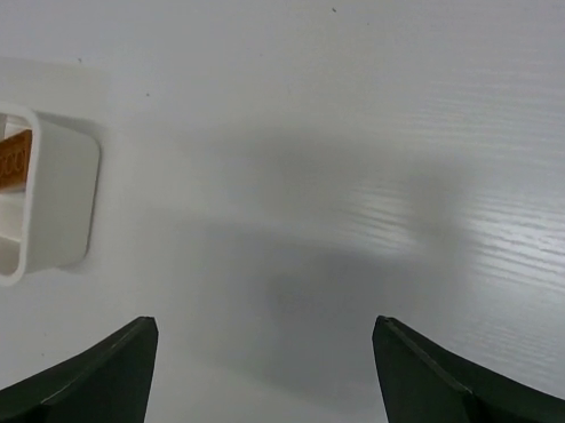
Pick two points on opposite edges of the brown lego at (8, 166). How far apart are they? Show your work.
Physical span ≈ 3.3 cm
Edge pixels: (7, 190), (11, 136)
Span in the image = √((11 - 7)² + (190 - 136)²) = 54 px
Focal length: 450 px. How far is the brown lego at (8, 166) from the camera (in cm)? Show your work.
Depth = focal length × physical span / span in the image = 450 × 3.3 / 54 = 27.5 cm
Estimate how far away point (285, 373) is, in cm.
26.0
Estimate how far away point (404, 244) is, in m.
0.23
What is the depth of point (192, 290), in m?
0.28
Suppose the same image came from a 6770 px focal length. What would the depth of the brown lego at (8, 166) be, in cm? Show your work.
Depth = focal length × physical span / span in the image = 6770 × 3.3 / 54 = 413.7 cm
